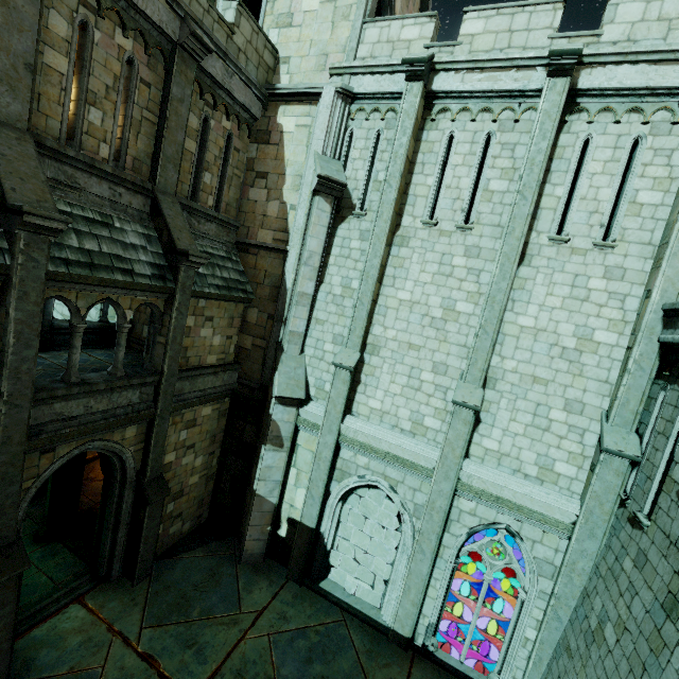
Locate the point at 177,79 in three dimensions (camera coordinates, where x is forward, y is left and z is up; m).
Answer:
(8.38, 3.99, 6.43)

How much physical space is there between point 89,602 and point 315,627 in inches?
233

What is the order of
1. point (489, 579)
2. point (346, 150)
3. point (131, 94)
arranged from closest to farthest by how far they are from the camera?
point (131, 94)
point (489, 579)
point (346, 150)

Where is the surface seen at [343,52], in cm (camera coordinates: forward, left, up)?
(1025, -11, 866)

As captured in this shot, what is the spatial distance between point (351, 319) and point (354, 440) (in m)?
3.52

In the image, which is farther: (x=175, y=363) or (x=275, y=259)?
(x=275, y=259)

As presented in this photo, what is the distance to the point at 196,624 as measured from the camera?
876 cm

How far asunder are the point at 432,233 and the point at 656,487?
7.38 m

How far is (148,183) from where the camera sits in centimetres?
845

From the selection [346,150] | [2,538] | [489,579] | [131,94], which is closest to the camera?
[2,538]

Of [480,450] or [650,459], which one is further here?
[480,450]

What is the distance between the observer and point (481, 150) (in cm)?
902

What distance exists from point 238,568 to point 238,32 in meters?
15.9

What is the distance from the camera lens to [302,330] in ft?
34.9

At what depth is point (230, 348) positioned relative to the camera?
1130 centimetres

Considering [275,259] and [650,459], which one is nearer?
[650,459]

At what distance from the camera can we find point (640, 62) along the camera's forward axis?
295 inches

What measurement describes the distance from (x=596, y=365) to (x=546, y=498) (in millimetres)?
3344

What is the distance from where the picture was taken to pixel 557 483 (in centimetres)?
816

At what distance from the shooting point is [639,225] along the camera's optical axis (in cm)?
776

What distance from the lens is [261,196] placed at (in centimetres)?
1153

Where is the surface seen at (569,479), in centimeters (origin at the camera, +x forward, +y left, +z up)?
(809, -547, -332)

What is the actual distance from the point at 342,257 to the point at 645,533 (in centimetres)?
933
